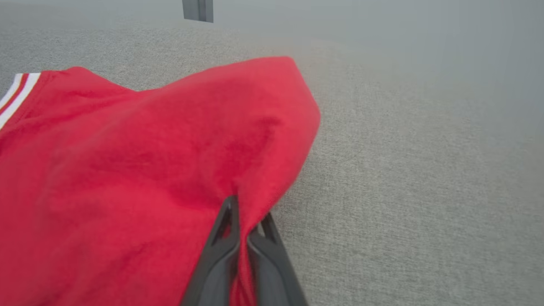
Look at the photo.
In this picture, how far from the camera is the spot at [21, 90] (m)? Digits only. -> 0.168
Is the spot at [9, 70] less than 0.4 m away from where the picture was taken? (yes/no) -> Yes
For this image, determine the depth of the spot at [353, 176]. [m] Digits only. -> 0.192
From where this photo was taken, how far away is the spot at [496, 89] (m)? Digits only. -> 0.346
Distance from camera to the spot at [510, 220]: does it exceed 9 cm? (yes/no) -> Yes
